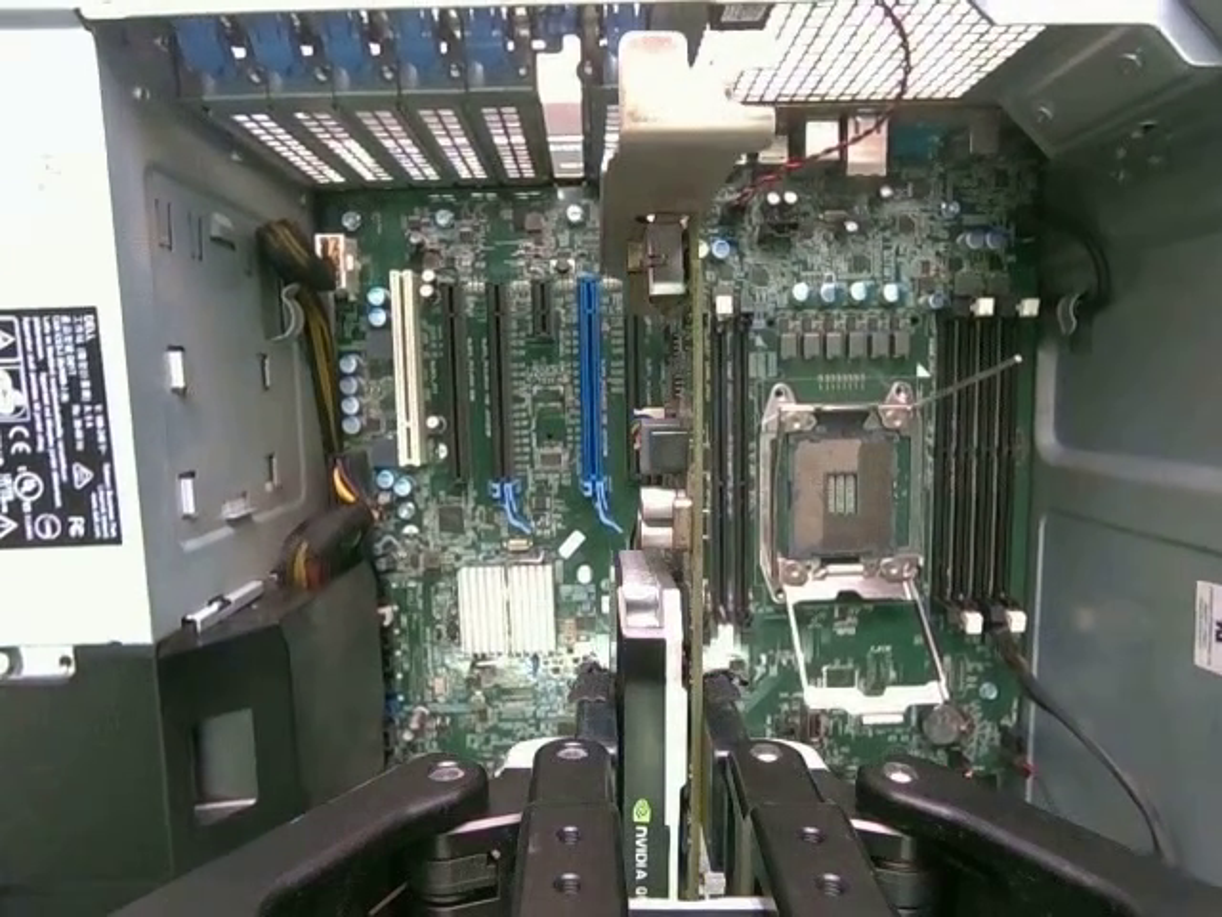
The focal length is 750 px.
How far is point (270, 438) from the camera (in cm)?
29.1
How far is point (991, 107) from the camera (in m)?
0.303
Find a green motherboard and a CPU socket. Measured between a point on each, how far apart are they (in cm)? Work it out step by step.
Green motherboard: at (850, 287), depth ≈ 33.8 cm
CPU socket: at (842, 482), depth ≈ 35.3 cm
Offset across the image ≈ 8.8 cm
Depth offset = 35.3 - 33.8 = 1.5 cm
Distance = √(offset across the image² + depth offset²) = √(8.8² + 1.5²) = 8.9 cm
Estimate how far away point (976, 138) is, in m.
0.314
